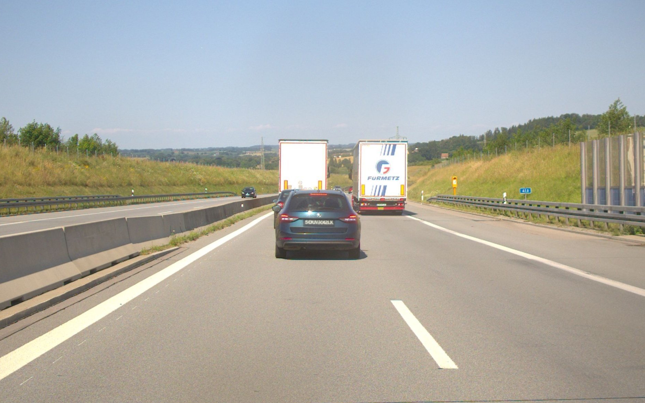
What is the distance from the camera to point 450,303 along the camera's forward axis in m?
15.5

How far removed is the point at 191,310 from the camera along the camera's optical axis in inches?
566

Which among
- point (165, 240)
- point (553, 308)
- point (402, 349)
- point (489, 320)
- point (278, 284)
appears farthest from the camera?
point (165, 240)

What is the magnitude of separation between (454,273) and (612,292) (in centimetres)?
419

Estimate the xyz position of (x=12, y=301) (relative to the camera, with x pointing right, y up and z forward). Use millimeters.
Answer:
(-3547, -1140, 13486)

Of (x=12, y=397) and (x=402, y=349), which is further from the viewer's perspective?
(x=402, y=349)

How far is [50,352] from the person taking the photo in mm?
10581

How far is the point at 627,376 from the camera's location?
9574 millimetres

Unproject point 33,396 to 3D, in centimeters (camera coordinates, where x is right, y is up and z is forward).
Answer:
(-206, -138, 841)

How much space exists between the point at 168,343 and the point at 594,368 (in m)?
3.95

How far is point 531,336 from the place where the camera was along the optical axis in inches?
475

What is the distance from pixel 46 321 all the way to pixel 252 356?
3.46m

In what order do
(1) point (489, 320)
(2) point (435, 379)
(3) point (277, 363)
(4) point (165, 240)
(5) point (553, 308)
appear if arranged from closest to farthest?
(2) point (435, 379)
(3) point (277, 363)
(1) point (489, 320)
(5) point (553, 308)
(4) point (165, 240)

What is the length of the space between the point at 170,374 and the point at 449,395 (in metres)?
2.28

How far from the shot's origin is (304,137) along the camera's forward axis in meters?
61.1

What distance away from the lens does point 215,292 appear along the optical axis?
1673 centimetres

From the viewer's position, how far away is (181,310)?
14.2 metres

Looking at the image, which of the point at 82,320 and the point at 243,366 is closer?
the point at 243,366

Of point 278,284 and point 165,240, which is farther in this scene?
point 165,240

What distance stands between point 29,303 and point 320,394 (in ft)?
22.5

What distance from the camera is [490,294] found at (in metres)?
16.7

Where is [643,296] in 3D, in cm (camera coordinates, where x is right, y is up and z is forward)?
(451, -132, 1660)

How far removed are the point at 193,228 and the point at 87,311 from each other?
1934 cm
